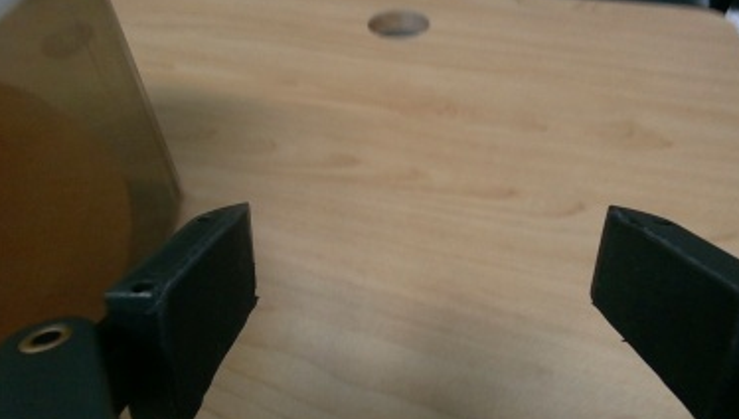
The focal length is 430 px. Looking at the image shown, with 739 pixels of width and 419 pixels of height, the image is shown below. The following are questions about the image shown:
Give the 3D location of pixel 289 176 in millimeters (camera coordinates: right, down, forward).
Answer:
(-42, -17, 230)

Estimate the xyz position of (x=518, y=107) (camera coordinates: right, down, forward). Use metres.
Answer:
(0.092, -0.062, 0.260)

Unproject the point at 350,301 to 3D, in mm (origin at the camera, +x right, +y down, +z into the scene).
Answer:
(-8, 38, 178)

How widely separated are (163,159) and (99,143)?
5.0 centimetres

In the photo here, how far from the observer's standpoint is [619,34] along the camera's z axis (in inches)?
12.37

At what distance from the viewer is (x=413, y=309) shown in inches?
6.84

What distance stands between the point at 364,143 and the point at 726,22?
0.303 metres

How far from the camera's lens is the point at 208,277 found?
7.7cm

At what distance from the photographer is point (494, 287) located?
17.8 centimetres

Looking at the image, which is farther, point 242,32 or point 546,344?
point 242,32

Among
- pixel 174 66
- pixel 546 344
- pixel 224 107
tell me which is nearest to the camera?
pixel 546 344

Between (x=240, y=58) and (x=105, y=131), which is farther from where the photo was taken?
(x=240, y=58)

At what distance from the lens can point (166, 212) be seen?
0.690ft

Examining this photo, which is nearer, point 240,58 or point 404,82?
point 404,82

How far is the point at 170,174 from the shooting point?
22.0 cm

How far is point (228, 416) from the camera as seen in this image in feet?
0.493

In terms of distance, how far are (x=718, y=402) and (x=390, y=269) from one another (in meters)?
0.130

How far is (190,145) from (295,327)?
13.8cm

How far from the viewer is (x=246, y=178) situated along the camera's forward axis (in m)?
0.231

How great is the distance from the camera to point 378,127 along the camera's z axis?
0.254 meters

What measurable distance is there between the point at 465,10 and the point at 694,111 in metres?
0.188

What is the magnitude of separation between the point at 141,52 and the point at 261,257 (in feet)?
0.763

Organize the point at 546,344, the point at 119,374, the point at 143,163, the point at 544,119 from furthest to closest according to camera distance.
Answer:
the point at 544,119 → the point at 143,163 → the point at 546,344 → the point at 119,374
